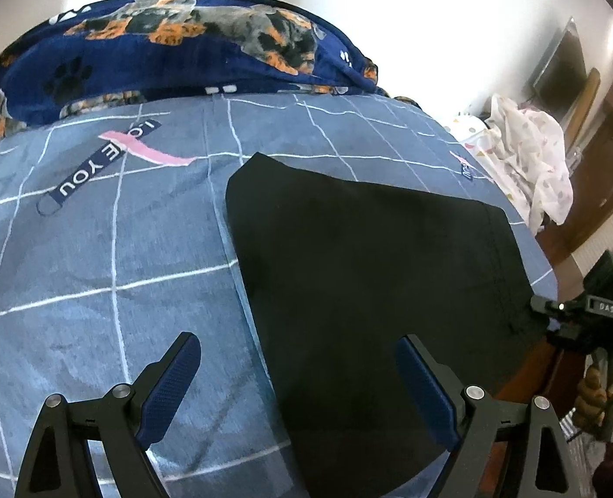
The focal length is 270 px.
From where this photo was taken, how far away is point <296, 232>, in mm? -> Point <296, 232> sits about 204 millimetres away.
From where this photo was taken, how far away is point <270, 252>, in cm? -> It's roughly 19.3 centimetres from the lens.
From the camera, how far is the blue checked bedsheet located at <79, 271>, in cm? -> The blue checked bedsheet located at <79, 271> sits about 14.0 centimetres away.
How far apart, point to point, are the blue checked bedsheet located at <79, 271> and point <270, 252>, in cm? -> Close to 14.7 centimetres.
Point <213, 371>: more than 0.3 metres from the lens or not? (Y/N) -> N
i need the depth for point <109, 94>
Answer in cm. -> Roughly 23.9 centimetres.
